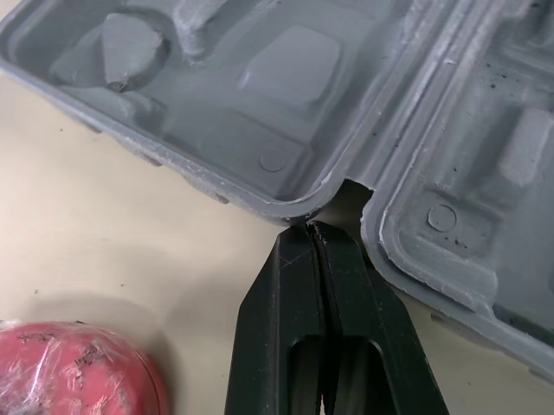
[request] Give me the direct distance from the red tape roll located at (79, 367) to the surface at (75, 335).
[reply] 0.7 cm
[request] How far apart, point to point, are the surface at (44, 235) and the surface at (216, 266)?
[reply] 5.8 cm
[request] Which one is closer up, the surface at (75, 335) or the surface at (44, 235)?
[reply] The surface at (75, 335)
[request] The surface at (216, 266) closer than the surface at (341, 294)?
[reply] No
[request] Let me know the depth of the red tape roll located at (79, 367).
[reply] 7.6 cm
